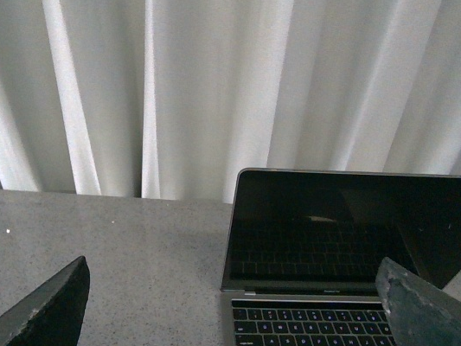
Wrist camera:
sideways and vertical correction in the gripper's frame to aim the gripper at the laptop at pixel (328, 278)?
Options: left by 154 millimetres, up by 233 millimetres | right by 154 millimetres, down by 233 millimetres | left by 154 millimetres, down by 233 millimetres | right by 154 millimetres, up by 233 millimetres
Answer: right by 154 millimetres, down by 233 millimetres
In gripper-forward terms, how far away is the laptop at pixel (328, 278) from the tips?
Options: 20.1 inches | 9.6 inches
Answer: 9.6 inches
